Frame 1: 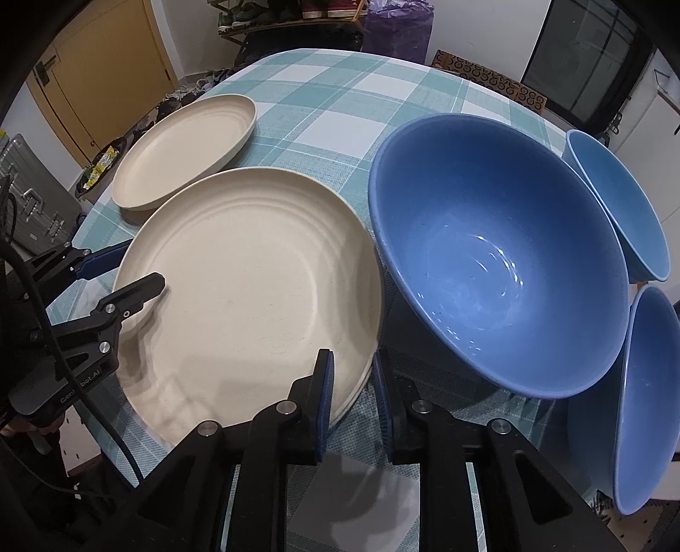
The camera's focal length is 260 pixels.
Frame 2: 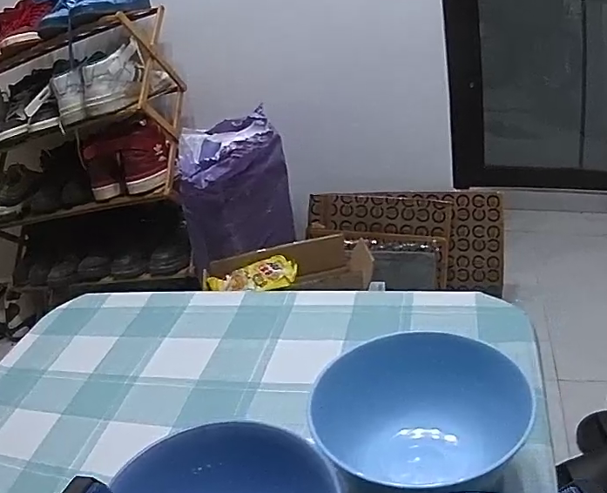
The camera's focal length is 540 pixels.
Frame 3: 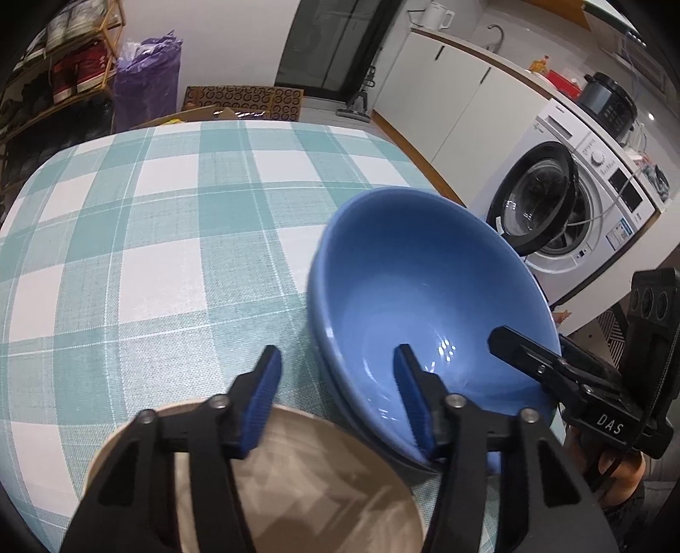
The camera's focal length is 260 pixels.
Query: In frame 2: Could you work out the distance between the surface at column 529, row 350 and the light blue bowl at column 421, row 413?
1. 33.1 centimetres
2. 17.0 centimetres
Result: 2.
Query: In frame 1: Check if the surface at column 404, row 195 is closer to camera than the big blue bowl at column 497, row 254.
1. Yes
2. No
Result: 1.
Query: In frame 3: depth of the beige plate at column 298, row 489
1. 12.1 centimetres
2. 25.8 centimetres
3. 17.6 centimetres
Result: 1.
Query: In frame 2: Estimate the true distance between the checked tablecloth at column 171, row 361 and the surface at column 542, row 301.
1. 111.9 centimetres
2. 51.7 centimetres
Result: 1.
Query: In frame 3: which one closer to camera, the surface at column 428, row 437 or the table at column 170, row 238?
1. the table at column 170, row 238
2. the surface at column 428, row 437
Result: 2.
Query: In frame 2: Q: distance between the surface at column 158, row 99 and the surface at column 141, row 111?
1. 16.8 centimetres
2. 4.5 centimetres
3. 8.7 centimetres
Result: 1.
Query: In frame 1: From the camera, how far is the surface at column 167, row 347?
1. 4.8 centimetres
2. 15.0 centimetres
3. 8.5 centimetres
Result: 2.
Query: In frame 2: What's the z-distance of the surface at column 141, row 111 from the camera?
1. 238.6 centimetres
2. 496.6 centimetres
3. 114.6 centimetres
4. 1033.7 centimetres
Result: 3.
